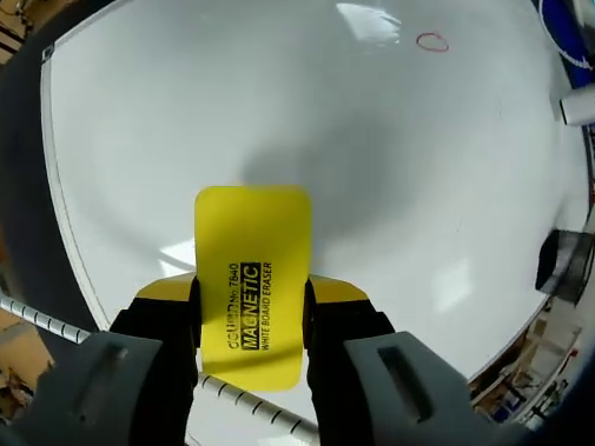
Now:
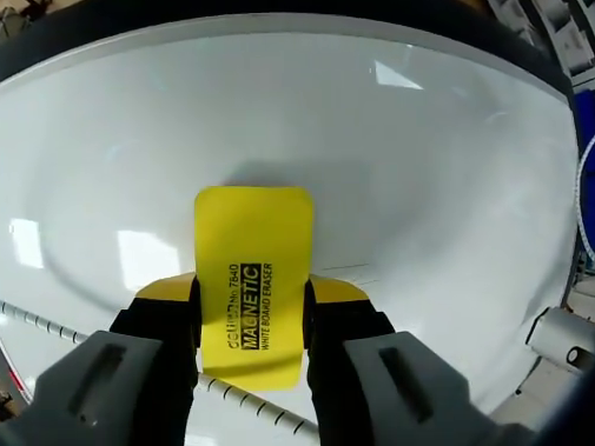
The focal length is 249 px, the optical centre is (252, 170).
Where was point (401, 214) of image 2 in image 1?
[434, 14]
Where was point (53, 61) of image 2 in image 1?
out of view
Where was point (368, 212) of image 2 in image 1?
[419, 12]
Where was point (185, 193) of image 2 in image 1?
[332, 8]
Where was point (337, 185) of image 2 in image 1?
[399, 1]
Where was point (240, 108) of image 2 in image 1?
out of view
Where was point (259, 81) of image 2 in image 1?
out of view
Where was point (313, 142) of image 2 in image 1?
out of view
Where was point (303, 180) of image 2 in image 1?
out of view
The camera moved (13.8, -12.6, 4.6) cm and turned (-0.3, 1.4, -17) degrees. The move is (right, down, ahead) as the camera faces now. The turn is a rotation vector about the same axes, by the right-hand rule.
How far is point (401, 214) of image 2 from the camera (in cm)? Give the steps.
In image 1: (434, 14)
Lens distortion: too large to triangulate
Depth ≈ 12.4 cm
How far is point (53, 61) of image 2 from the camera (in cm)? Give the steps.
In image 1: out of view, so can't triangulate
Depth ≈ 13.7 cm
